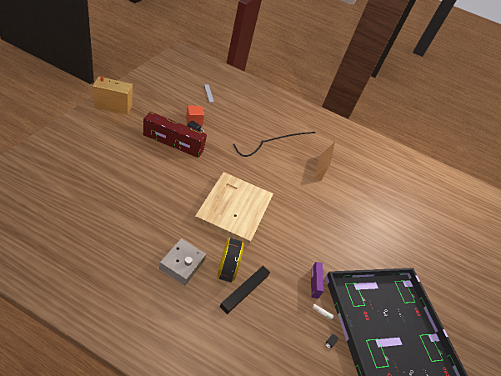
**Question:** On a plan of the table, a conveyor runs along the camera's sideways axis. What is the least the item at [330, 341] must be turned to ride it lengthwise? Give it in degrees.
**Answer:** 47

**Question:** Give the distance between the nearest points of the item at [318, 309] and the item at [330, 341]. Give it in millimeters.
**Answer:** 29

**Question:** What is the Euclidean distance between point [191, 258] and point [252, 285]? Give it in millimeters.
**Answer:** 134

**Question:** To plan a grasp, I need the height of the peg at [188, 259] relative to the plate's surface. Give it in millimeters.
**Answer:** 11

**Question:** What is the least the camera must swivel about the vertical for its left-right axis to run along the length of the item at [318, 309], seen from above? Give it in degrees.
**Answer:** 28

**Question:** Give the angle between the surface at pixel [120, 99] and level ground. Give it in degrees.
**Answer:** 90

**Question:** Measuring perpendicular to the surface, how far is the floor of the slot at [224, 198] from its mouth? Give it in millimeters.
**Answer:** 6

